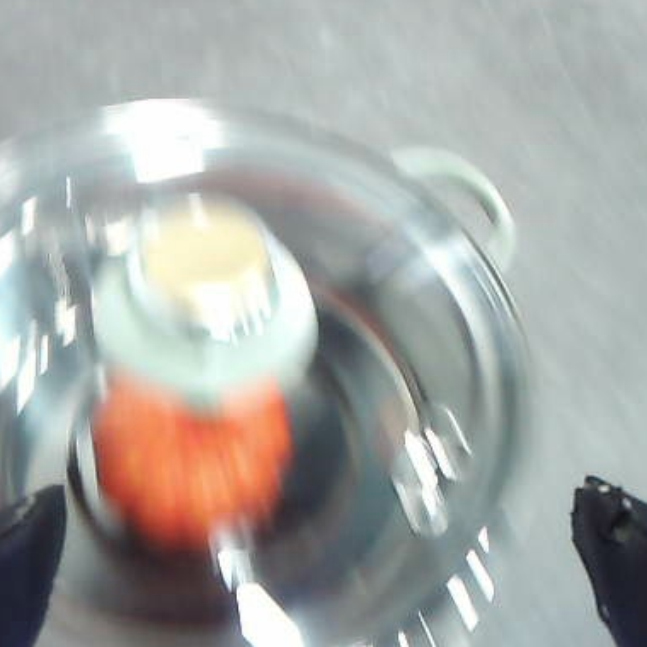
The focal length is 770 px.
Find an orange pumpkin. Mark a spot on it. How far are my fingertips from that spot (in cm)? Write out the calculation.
Where the fingertips would meet: pixel (323, 506), depth ≈ 13.3 cm
Orange pumpkin: pixel (184, 462), depth ≈ 30.0 cm
Ahead = object depth - fingertip depth = 30.0 - 13.3 = 16.7 cm
Right of the fingertips ≈ -5.4 cm
Down from the fingertips ≈ 1.7 cm
Total distance = √(ahead² + right² + down²) = √(16.7² + (-5.4)² + 1.7²) = 17.6 cm
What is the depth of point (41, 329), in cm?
32.3
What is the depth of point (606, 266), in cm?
49.3
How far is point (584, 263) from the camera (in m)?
0.49
